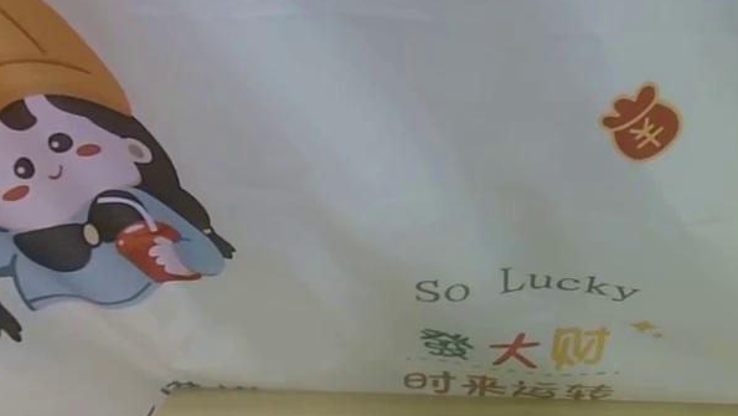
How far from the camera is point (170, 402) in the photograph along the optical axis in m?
0.806

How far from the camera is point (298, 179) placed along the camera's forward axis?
0.546 meters

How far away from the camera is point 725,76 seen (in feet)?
1.321

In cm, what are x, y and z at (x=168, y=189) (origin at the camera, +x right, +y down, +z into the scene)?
(-16.7, -1.6, 59.1)

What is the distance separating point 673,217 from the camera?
1.585ft

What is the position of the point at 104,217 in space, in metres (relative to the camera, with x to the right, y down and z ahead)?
(-0.224, 0.012, 0.608)

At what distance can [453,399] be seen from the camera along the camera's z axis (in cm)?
75.7

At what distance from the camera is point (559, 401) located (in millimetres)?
729

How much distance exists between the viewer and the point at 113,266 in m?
0.642

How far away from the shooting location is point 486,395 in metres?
0.740

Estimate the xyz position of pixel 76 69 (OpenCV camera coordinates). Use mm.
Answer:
(-206, -110, 519)

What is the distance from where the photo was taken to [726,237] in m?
0.491

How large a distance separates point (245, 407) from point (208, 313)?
169 millimetres
